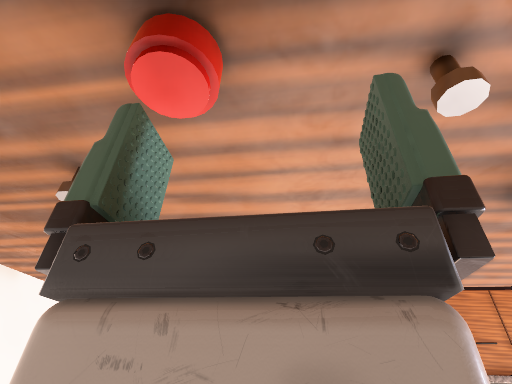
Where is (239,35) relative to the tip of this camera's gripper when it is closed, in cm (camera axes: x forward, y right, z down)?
(3.5, -1.0, -6.0)

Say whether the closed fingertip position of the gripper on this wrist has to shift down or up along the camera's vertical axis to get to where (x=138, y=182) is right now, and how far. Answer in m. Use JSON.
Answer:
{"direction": "down", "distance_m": 0.027}

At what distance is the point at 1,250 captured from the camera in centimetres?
46.0

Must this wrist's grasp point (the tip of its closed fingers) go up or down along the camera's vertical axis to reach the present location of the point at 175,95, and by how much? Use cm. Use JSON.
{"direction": "up", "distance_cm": 2.3}

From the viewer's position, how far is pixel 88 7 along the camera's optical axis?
6.01 inches

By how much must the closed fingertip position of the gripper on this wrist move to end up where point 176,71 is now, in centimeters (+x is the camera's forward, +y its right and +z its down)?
(1.7, -4.2, -3.2)

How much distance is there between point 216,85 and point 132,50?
0.045 m

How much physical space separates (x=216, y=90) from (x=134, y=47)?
0.046 meters

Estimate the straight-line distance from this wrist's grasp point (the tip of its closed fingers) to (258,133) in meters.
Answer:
0.101

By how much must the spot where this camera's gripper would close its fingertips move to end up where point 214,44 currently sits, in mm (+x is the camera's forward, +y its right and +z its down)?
(29, -24, -52)

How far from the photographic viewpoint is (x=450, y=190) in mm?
71

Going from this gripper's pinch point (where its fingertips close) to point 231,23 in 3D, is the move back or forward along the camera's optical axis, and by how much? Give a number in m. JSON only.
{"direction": "forward", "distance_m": 0.030}

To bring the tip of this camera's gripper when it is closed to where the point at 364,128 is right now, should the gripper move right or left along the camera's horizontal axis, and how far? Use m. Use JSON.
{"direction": "right", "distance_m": 0.047}

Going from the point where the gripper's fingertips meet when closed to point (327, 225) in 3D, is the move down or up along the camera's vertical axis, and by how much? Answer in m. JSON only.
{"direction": "down", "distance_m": 0.039}

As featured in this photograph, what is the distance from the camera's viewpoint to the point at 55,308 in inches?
2.55

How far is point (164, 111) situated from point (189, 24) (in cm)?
4.9

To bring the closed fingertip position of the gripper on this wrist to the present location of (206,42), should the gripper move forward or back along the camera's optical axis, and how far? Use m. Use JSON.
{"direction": "forward", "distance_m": 0.021}

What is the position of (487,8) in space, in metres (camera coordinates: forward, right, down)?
(0.148, 0.123, -0.097)

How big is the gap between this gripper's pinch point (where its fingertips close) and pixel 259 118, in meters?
0.090

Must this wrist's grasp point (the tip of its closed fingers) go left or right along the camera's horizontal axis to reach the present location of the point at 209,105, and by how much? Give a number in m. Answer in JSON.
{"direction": "left", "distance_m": 0.028}
